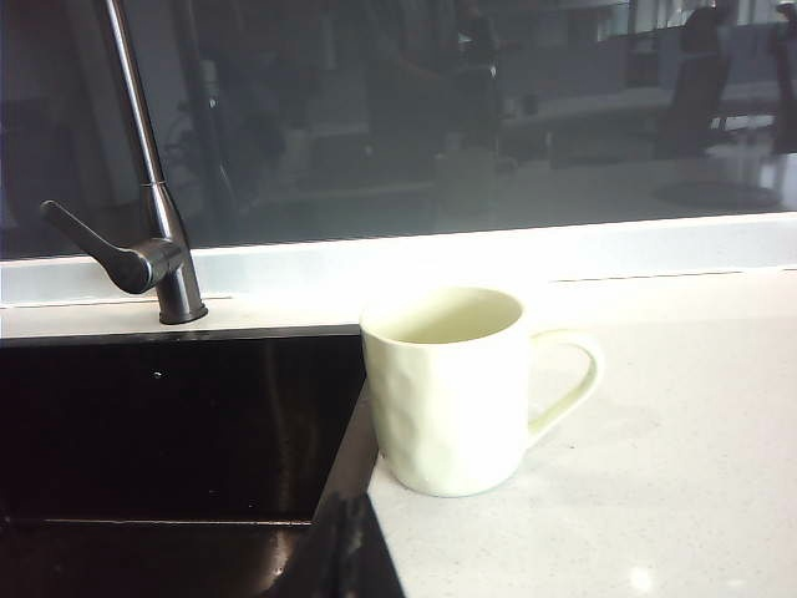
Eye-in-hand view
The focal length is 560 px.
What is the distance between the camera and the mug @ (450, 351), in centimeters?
about 26.6 centimeters
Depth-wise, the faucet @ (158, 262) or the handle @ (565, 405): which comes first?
the handle
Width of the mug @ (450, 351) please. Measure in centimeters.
about 12.2 centimeters
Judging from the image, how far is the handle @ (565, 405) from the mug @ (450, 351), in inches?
about 3.3 inches
